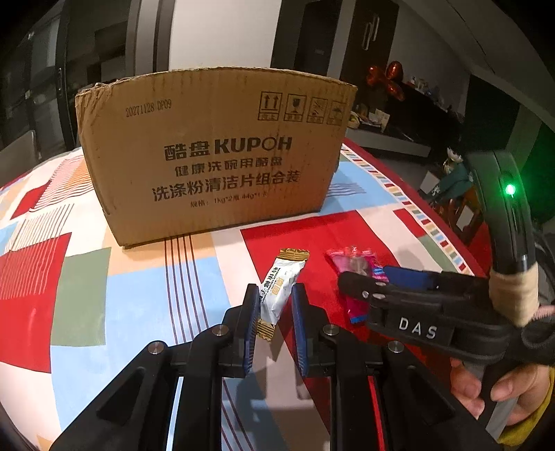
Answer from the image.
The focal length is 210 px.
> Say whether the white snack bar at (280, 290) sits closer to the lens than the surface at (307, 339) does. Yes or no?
no
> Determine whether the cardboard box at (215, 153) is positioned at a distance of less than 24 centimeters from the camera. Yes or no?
yes
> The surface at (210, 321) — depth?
14.8 centimeters
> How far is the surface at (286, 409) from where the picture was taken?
10.8 centimeters
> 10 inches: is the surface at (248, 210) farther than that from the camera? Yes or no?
no
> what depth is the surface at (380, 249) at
22.7 centimeters
